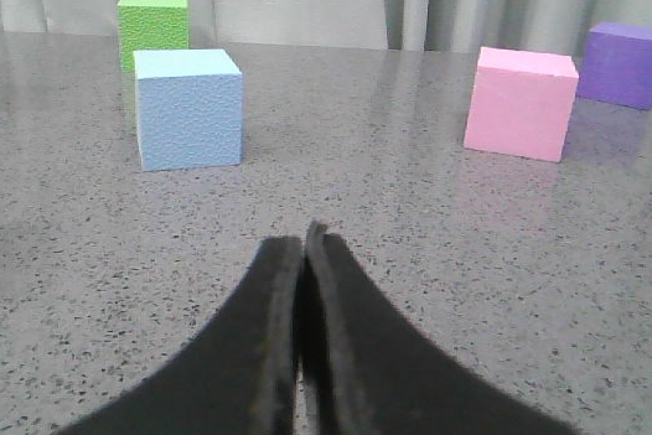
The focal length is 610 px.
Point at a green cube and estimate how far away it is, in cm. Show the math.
Pixel: (153, 30)
Endpoints: (118, 32), (189, 32)
Span in pixels = 189 - 118 = 71 px
Actual span ≈ 6.1 cm
Distance = focal length × actual span / span in pixels = 610 × 6.1 / 71 = 52.4 cm
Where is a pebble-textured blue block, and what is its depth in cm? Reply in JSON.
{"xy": [190, 108], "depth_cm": 35.9}
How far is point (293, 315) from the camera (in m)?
0.088
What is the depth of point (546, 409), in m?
0.209
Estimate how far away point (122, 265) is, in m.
0.276
